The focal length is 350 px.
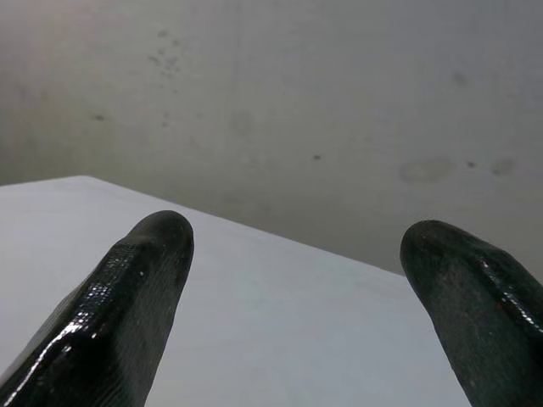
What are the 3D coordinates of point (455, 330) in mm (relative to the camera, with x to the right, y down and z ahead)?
(41, 29, 78)

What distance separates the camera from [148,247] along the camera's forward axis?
2.90 inches

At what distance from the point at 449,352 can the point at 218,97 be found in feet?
2.431

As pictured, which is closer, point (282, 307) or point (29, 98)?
point (282, 307)

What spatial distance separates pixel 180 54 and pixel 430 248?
2.584 ft

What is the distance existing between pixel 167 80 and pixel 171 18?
0.131m

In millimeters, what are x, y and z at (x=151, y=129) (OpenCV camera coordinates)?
(-292, -175, 802)

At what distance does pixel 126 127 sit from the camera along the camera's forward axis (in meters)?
0.825

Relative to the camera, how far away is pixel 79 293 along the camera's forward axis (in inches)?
2.40

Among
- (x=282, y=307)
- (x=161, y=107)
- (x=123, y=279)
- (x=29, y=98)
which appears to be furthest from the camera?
(x=29, y=98)

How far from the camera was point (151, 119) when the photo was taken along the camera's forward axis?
0.797 metres

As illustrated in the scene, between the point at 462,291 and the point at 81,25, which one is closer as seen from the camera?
the point at 462,291

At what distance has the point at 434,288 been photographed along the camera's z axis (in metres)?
0.086

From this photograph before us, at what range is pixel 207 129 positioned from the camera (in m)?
0.768

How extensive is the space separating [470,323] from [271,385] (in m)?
0.218

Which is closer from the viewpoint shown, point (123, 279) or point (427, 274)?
point (123, 279)

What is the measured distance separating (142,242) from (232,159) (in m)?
0.706

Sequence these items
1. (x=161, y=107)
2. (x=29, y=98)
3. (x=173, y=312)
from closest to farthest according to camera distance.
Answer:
(x=173, y=312), (x=161, y=107), (x=29, y=98)

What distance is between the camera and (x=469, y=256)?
74 millimetres

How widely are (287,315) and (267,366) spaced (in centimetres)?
7.8

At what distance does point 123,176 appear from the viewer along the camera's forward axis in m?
0.860

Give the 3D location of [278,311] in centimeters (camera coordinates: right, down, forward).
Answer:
(0.2, 11.0, 35.3)

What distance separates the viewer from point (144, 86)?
2.580 ft
